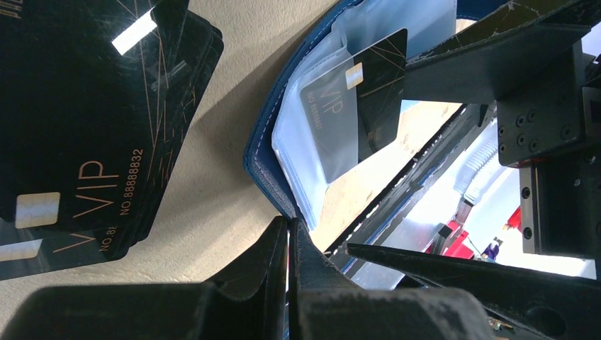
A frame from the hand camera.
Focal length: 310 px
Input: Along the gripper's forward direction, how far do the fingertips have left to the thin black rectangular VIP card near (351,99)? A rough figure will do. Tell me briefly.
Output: Looks like 4 centimeters.
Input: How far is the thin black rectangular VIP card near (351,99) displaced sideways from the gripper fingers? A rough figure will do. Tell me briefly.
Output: Approximately 3 centimeters to the right.
